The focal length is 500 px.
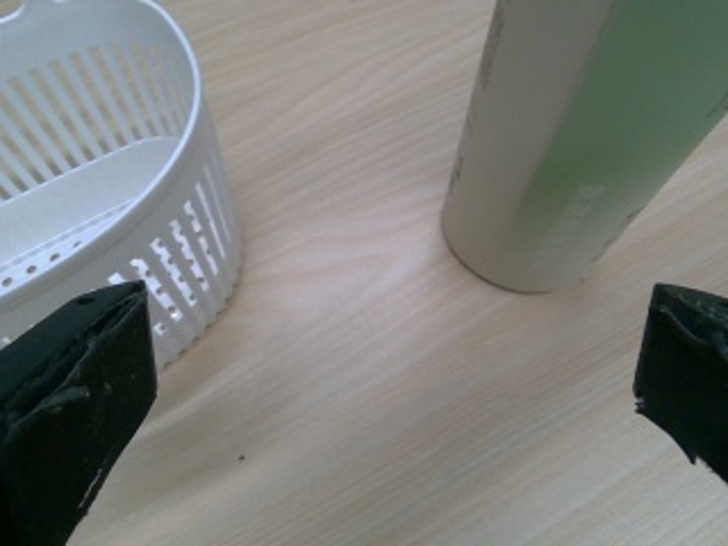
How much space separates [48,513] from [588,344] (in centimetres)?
21.6

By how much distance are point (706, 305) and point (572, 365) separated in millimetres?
151

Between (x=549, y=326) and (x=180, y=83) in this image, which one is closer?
(x=180, y=83)

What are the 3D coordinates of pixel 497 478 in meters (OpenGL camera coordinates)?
(0.053, -0.082, -0.197)

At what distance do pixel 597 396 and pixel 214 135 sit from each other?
18.8 centimetres

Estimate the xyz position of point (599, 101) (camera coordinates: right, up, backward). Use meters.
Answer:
(0.066, 0.048, -0.139)

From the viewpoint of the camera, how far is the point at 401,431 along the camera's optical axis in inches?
8.09

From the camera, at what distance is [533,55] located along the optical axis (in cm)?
14.3

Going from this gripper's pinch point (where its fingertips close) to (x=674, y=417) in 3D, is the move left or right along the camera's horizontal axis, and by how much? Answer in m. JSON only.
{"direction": "right", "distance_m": 0.044}

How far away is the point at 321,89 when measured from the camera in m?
0.303

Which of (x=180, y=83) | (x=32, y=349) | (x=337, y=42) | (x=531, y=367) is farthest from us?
(x=337, y=42)

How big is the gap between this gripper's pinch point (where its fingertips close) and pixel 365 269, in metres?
0.129

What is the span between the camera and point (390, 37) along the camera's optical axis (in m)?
0.326

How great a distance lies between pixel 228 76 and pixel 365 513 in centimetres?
26.1

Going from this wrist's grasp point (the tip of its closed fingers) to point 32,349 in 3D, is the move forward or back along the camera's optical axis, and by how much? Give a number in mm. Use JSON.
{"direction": "back", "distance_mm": 50}

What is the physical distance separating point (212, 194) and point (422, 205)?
0.392 ft

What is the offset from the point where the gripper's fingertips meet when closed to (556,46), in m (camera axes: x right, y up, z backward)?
(0.046, 0.069, -0.022)

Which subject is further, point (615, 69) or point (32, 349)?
point (615, 69)

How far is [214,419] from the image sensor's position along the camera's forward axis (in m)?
0.207

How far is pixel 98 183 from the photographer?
0.242 m

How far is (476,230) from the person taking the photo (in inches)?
8.51

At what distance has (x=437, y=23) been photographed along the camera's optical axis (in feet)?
1.092

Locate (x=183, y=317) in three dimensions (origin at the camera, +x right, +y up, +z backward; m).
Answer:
(-0.073, -0.018, -0.197)

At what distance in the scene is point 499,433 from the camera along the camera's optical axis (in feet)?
0.675

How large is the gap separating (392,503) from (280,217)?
146 millimetres

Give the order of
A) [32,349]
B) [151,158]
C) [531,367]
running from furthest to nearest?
[151,158]
[531,367]
[32,349]

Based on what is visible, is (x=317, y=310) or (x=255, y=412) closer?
(x=255, y=412)
